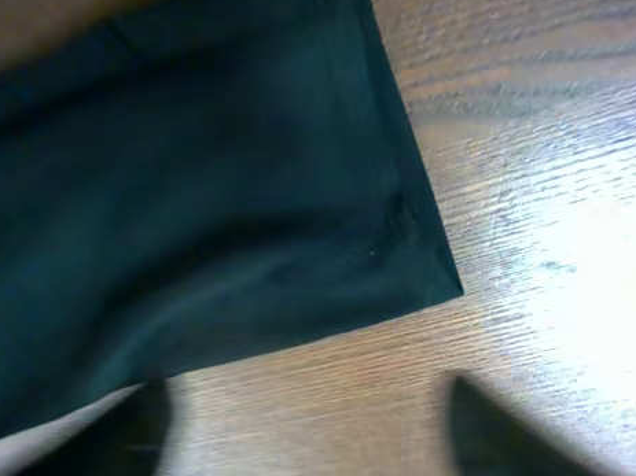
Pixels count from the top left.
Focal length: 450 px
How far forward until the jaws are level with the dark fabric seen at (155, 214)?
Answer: about 75 mm
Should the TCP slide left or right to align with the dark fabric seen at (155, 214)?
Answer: left
